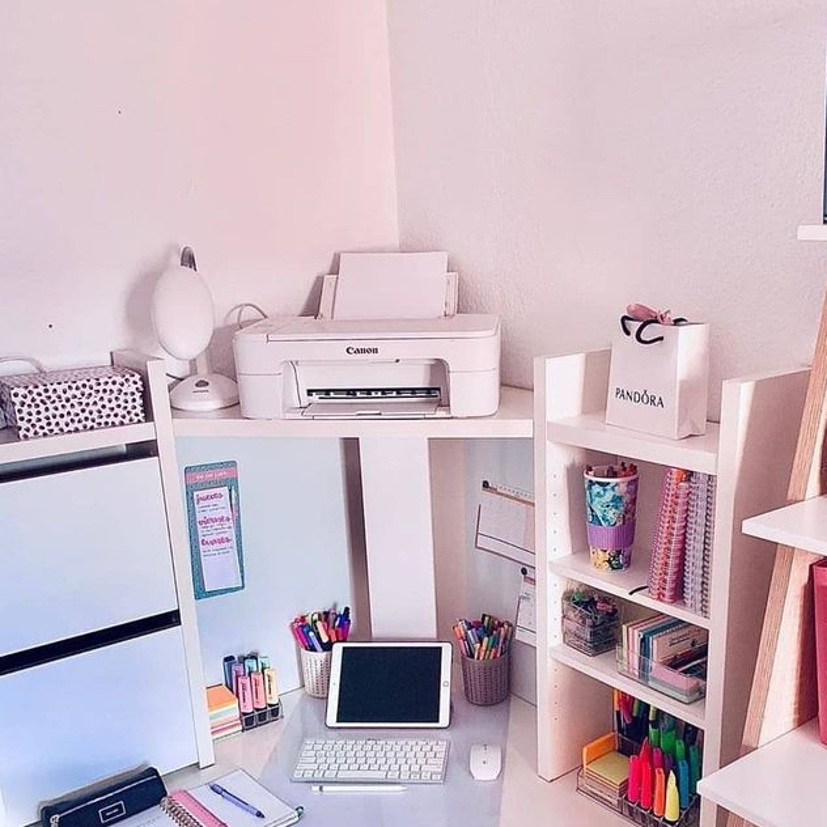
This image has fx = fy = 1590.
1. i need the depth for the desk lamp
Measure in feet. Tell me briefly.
Looks like 8.1 ft.
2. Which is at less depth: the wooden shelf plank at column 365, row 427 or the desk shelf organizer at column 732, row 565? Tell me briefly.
That's the desk shelf organizer.
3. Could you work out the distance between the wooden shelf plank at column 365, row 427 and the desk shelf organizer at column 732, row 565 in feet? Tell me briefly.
Roughly 2.1 ft in a straight line.
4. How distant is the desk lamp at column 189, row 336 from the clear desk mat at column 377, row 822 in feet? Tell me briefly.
Around 2.6 ft, point to point.
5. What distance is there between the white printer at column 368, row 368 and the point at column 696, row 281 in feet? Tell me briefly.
Approximately 1.7 ft.
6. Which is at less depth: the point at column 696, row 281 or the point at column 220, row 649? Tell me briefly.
The point at column 696, row 281 is nearer the lens.
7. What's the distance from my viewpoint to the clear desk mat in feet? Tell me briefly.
I'd estimate 7.9 ft.
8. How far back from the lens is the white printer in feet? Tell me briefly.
8.1 ft from the camera.
